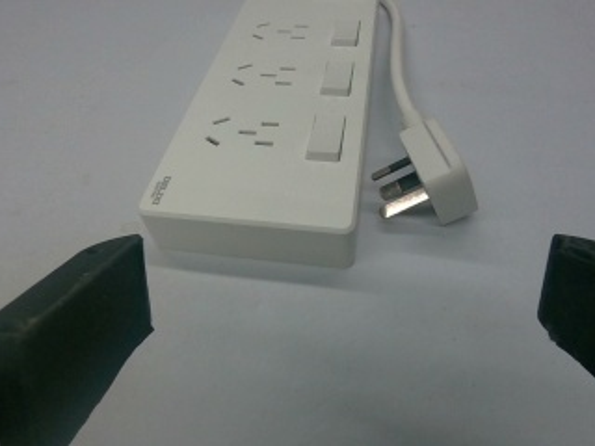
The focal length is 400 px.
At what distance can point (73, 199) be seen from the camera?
0.646 ft

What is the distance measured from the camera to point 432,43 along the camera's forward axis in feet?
0.849

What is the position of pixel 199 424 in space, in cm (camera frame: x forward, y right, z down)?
(13.1, -3.2, 6.6)

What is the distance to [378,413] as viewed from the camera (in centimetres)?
13.0

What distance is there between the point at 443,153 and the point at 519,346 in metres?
0.074

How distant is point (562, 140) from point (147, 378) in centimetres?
21.8

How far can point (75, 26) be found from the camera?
0.307 metres

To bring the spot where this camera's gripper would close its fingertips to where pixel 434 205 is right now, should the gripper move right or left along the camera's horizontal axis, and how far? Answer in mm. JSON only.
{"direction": "right", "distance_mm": 43}

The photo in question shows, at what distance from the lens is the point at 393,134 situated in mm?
209

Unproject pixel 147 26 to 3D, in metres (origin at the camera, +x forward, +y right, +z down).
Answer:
(0.298, -0.110, -0.145)

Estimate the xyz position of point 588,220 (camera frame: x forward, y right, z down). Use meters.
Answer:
(0.170, 0.125, -0.001)

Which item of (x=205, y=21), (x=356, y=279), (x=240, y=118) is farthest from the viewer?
(x=205, y=21)

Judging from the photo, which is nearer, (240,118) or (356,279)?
(356,279)

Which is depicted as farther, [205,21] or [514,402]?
[205,21]

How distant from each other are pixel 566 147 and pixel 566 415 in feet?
0.431

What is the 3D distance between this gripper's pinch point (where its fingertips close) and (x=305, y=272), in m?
0.053

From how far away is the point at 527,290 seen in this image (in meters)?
0.152

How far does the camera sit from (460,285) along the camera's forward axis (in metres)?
0.156

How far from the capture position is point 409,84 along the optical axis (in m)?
0.235

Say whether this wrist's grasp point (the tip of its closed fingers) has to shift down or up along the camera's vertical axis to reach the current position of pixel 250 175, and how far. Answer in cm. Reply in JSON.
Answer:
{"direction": "up", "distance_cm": 2.8}

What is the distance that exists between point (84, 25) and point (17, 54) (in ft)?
0.171

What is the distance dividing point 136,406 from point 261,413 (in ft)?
0.140

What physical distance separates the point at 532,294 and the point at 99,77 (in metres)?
0.273

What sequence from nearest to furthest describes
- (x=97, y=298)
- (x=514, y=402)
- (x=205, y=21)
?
1. (x=97, y=298)
2. (x=514, y=402)
3. (x=205, y=21)

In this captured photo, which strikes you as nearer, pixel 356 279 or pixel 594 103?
pixel 356 279

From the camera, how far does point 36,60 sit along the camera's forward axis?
0.280m

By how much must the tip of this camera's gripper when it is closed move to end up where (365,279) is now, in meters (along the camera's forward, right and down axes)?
(0.048, 0.016, 0.014)
